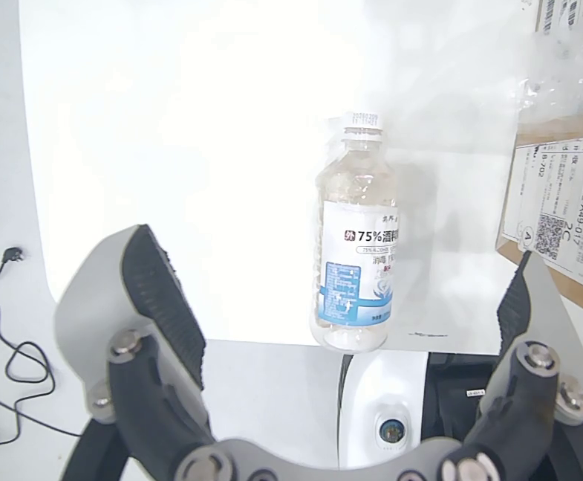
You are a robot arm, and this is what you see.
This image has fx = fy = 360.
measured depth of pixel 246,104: 29.3 cm
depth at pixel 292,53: 27.8 cm
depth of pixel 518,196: 26.2 cm
